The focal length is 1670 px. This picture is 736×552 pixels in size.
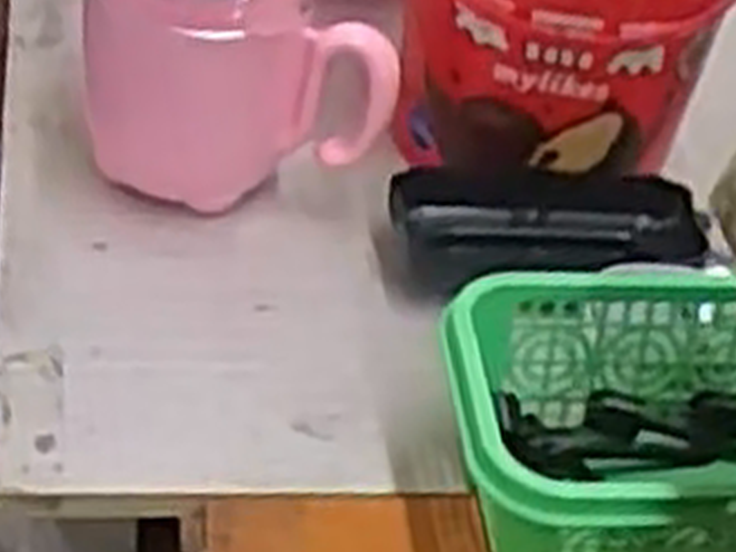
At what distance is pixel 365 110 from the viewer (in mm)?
583

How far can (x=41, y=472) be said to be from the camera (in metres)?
0.502

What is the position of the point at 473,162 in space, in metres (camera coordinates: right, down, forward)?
(0.038, -0.042, 0.612)

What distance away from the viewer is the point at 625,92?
58.6cm

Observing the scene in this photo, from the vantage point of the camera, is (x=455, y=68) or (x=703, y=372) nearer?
(x=703, y=372)

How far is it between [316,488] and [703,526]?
0.401ft

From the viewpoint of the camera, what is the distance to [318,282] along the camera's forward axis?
582 millimetres

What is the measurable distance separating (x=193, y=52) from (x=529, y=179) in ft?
0.447

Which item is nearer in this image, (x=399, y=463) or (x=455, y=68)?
(x=399, y=463)

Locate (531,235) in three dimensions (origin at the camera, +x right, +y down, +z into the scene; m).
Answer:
(0.059, -0.015, 0.610)

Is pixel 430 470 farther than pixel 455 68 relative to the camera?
No

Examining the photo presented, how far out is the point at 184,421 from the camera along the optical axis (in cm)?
52.0

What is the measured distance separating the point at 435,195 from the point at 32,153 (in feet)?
0.486

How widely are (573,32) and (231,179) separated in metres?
0.132

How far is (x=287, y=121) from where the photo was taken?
0.589 metres

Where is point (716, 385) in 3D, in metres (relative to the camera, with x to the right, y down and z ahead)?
(0.110, 0.035, 0.532)

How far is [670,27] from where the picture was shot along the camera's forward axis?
1.861 ft

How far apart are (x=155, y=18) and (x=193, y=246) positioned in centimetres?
8.5

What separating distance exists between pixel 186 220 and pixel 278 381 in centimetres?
8.8

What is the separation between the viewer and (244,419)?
0.524 m

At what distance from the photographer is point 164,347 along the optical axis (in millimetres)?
545
